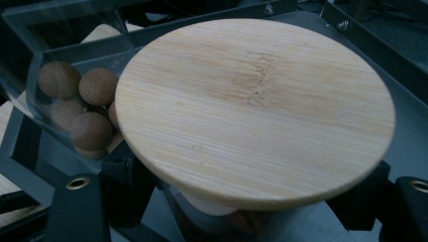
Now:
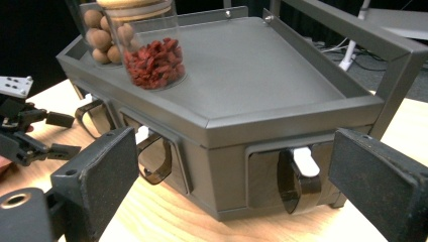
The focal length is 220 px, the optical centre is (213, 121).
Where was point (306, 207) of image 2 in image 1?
out of view
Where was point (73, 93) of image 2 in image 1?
hidden
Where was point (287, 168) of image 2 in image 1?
out of view
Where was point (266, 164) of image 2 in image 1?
out of view
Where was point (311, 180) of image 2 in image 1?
out of view
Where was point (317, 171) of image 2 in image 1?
out of view
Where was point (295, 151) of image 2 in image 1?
out of view
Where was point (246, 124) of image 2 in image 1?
out of view
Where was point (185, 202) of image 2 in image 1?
out of view
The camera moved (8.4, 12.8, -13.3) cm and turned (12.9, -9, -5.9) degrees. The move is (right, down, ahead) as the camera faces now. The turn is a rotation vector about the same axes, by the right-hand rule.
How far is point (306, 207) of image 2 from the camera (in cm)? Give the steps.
In image 1: out of view, so can't triangulate
Depth ≈ 16.9 cm
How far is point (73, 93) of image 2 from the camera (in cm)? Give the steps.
In image 1: hidden, so can't triangulate
Depth ≈ 49.9 cm
